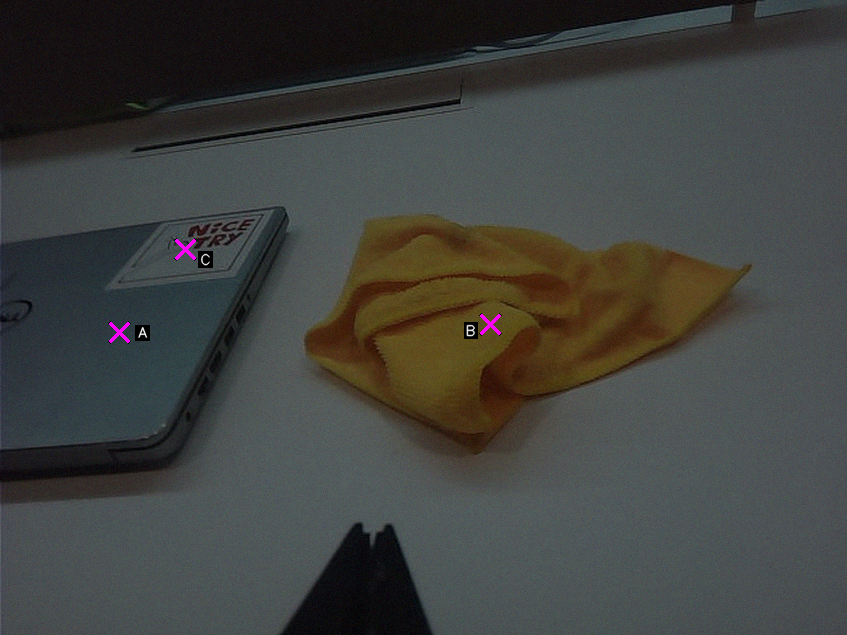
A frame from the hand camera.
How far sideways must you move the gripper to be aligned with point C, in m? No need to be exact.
0.17 meters to the left
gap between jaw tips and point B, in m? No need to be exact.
around 0.18 meters
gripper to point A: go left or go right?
left
